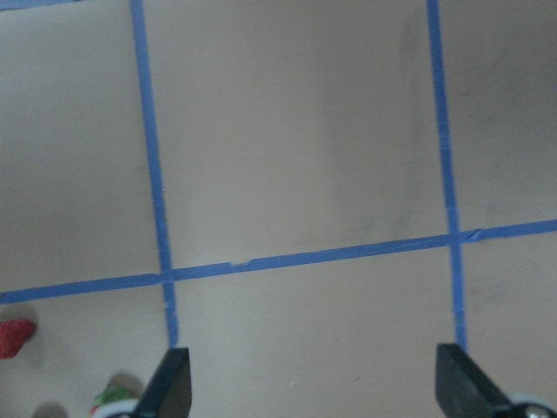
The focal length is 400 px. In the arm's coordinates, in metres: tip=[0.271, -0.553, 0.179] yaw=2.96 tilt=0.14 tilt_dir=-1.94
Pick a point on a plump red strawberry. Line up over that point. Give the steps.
Plump red strawberry: pixel (16, 331)
Spot straight below the gripper: (291, 285)
Offset right in the image ≈ -0.220 m
Offset up in the image ≈ -0.029 m
Image right, in the arm's axes = (cos(yaw), sin(yaw)) = (cos(2.96), sin(2.96)) = (-0.984, 0.181)
Image up, in the arm's axes = (-sin(yaw), cos(yaw)) = (-0.181, -0.984)
Move = offset right · image right + offset up · image up = -0.220 · (-0.984, 0.181) + (-0.029) · (-0.181, -0.984) = (0.222, -0.011) m
Target = tip + move = (0.271, -0.553) + (0.222, -0.011) = (0.493, -0.564) m
Distance to move = √(0.222² + (-0.011)²) = 0.222 m
Lined up already (within 0.02 m)? 0.222 ≥ 0.02, so no
